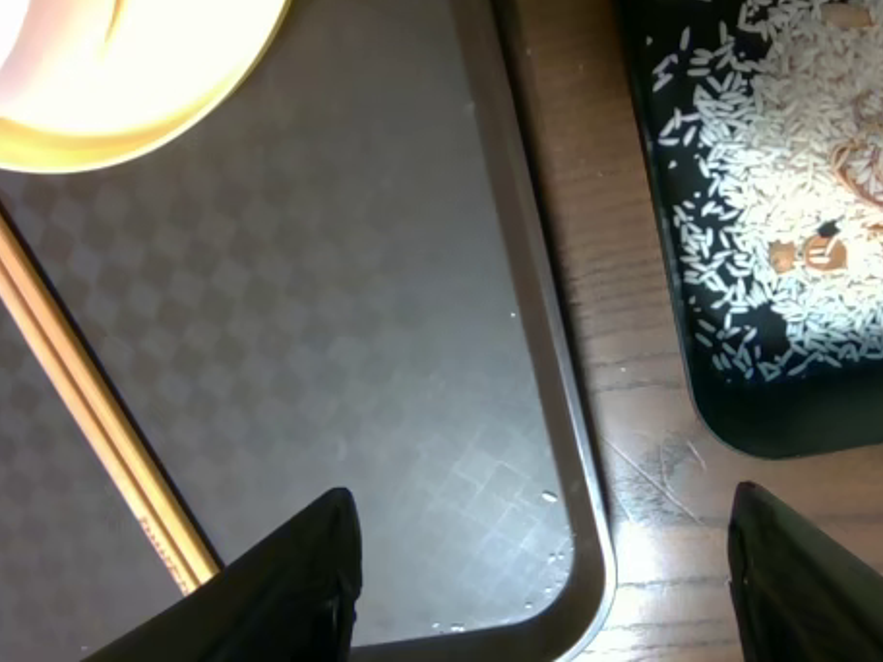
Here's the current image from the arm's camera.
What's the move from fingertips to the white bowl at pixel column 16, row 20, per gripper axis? The white bowl at pixel column 16, row 20 is 13.6 cm left, 7.3 cm up and 10.7 cm forward.
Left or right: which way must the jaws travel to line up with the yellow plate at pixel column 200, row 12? The answer is left.
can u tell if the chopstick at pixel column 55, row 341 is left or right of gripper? The chopstick at pixel column 55, row 341? left.
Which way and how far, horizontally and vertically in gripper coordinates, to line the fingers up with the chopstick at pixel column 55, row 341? Aligning the claw with the chopstick at pixel column 55, row 341 in gripper coordinates takes 18.2 cm left and 3.8 cm down.
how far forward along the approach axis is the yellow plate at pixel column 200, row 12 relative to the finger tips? Around 15.7 cm to go.
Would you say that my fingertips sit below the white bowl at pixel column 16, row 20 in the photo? Yes.
